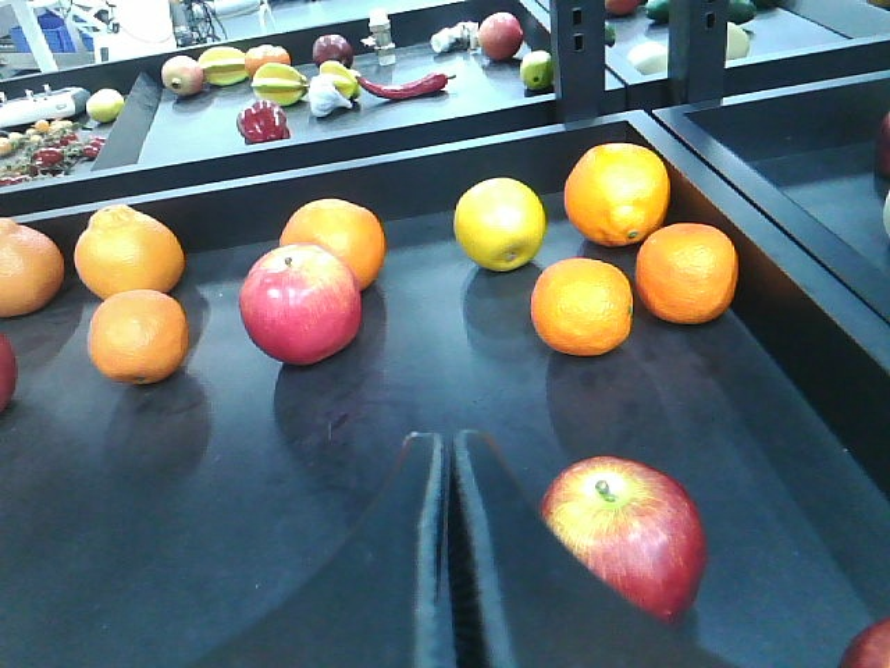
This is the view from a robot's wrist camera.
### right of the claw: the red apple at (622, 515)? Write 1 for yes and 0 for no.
1

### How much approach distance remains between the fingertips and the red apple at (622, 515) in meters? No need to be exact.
In the gripper's forward direction, the gap from the tips to the red apple at (622, 515) measures 0.15 m.

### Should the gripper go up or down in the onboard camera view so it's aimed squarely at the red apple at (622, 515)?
From the wrist cam's viewpoint, getting the tool on the red apple at (622, 515) means going down.

